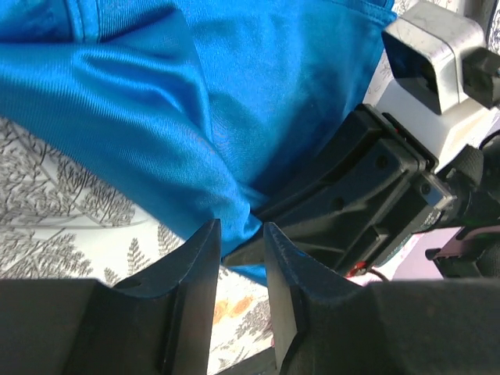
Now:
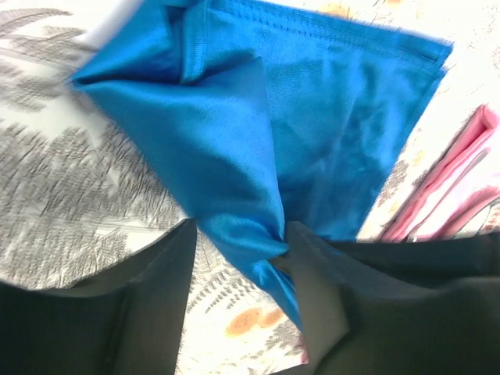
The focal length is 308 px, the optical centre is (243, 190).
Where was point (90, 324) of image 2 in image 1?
on the gripper
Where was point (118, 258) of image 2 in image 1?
[66, 264]
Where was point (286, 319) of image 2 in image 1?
[255, 305]
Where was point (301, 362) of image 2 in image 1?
[270, 344]
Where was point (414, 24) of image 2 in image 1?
out of view
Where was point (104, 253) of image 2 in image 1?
[47, 260]
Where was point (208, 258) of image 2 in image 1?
hidden
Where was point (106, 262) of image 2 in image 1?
[51, 270]
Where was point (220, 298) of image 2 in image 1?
hidden
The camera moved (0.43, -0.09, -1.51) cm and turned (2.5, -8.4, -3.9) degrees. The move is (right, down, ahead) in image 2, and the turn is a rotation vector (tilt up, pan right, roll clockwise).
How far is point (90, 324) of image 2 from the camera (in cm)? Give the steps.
Match in image 1: it moves with the camera, so can't triangulate
Depth by eye ≈ 4.9 cm
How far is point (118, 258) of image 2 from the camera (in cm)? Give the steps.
Match in image 1: (66, 264)
Lens distortion: small
With the camera's turn undone = (66, 264) rotated by (-2.5, 8.4, 3.9) degrees = (116, 263)
Parallax in y = 263 − 258 = 5 px, too small to triangulate
Depth by eye ≈ 16.8 cm
